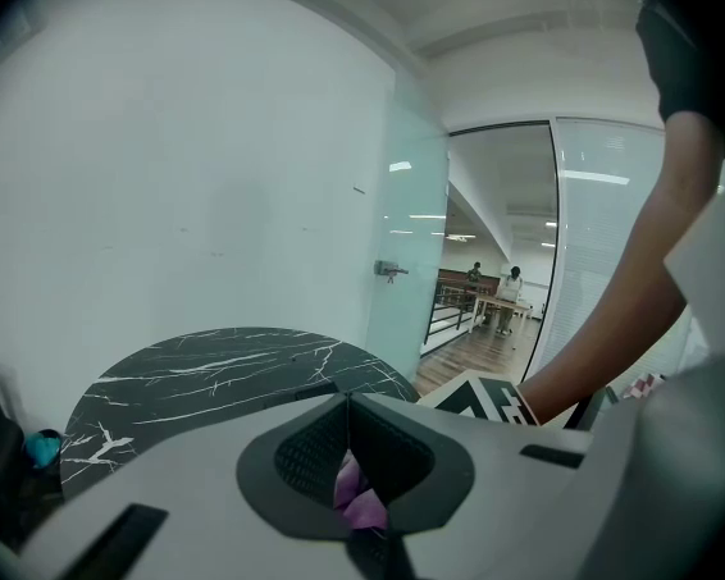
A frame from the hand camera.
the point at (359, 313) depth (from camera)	1.114 meters.
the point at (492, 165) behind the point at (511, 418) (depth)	2.378 meters.
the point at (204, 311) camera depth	0.577 meters.
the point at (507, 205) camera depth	3.728 meters.
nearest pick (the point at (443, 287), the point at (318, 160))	The point at (318, 160).
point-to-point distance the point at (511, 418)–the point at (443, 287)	4.244 meters.
